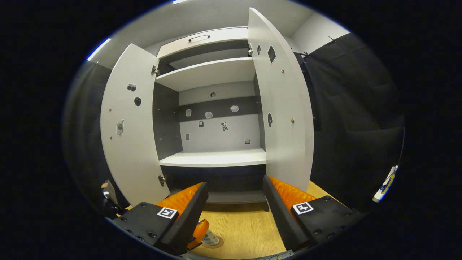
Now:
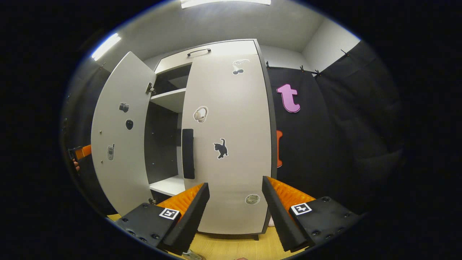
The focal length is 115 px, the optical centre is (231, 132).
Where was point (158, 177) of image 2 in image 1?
[166, 153]
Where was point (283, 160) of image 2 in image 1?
hidden
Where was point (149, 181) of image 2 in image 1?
[159, 157]
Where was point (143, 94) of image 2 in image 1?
[149, 75]
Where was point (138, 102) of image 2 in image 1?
[144, 82]
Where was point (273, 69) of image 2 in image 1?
hidden
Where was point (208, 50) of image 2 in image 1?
[208, 36]
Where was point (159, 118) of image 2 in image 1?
[163, 96]
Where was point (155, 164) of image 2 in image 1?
[162, 139]
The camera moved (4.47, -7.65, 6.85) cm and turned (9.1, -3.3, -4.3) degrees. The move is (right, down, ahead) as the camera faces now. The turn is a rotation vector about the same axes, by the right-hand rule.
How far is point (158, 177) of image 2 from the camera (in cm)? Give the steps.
Same point in image 1: (166, 153)
Lens distortion: too large to triangulate
Estimated depth ≈ 46.5 cm
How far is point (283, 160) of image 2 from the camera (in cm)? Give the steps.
Same point in image 1: hidden, so can't triangulate
Estimated depth ≈ 80.6 cm
